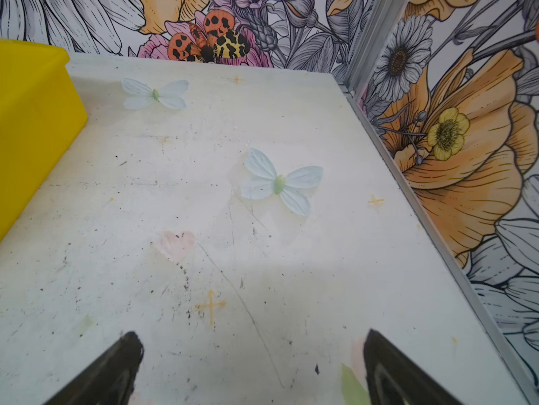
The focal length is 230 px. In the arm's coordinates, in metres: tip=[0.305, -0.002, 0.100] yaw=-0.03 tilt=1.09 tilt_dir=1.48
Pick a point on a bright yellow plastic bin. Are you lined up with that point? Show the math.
Bright yellow plastic bin: pixel (9, 110)
Spot straight below the gripper: (236, 359)
Error right in the picture ≈ -0.196 m
Error up in the picture ≈ 0.159 m
Picture right, in the arm's axes = (cos(yaw), sin(yaw)) = (cos(-0.03), sin(-0.03)) = (1.000, -0.030)
Picture up, in the arm's axes = (-sin(yaw), cos(yaw)) = (0.030, 1.000)
Move = error right * picture right + error up * picture up = -0.196 * (1.000, -0.030) + 0.159 * (0.030, 1.000) = (-0.191, 0.165) m
New position = tip + move = (0.305, -0.002) + (-0.191, 0.165) = (0.114, 0.163) m
Distance to move = sqrt((-0.191)^2 + 0.165^2) = 0.252 m
Lined up (within 0.02 m)? 0.252 >= 0.02, so no
